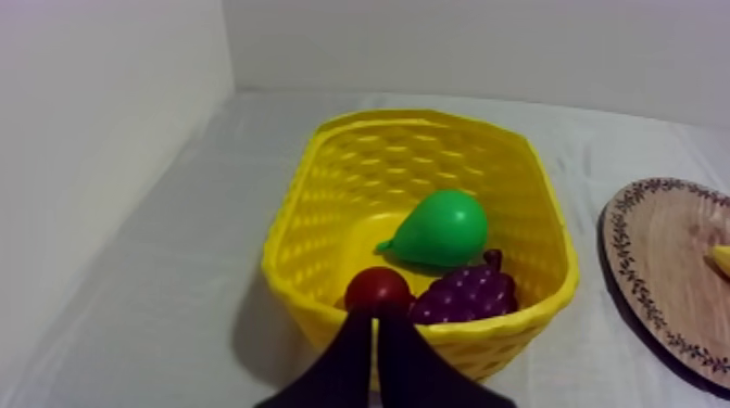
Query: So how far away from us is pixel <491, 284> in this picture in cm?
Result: 27.1 cm
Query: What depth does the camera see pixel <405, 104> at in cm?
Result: 60.8 cm
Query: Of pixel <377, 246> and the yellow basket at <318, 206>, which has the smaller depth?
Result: the yellow basket at <318, 206>
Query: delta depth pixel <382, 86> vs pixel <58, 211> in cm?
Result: 31.8 cm
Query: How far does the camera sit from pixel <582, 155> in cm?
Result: 48.3 cm
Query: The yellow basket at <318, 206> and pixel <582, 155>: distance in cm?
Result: 36.0 cm
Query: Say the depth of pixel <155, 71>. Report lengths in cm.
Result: 45.2 cm
